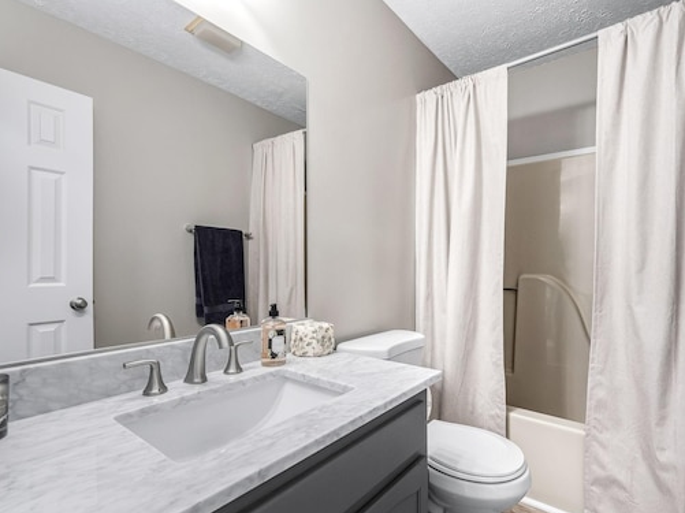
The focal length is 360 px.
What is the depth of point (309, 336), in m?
1.239
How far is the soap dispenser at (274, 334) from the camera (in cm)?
113.5
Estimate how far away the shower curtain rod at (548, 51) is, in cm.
155.9
